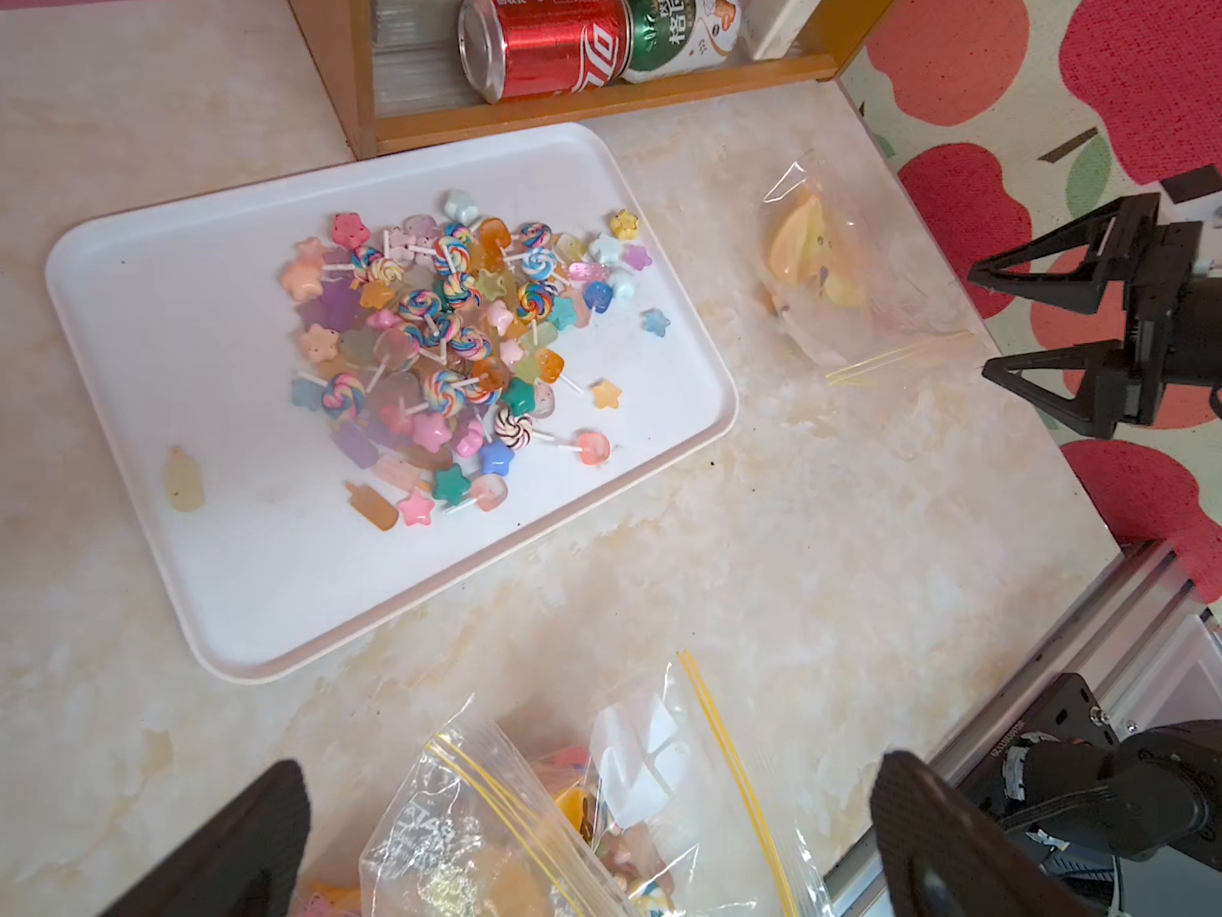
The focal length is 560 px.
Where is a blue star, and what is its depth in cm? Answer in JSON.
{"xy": [496, 456], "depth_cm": 36.2}
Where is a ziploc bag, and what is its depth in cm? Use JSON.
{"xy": [490, 894], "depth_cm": 23.0}
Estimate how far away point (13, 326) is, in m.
0.308
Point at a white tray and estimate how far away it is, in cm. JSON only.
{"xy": [285, 574], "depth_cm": 31.6}
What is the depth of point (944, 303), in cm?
55.4
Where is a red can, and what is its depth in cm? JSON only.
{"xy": [546, 34], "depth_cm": 38.4}
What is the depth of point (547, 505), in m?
0.375
